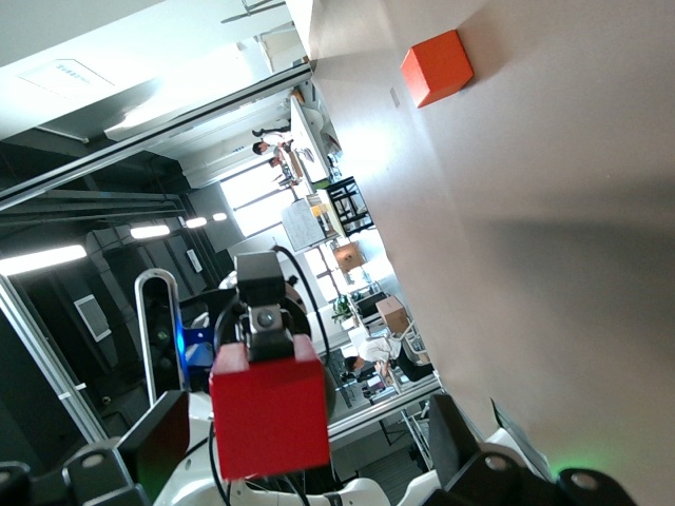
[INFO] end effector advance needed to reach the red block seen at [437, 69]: 26.4 centimetres.
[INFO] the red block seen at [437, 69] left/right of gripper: Right.
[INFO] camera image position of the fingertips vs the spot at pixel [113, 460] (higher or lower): Higher.
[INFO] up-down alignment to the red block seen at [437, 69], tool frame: Up 21.5 centimetres.
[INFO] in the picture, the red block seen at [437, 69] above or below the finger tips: Above.
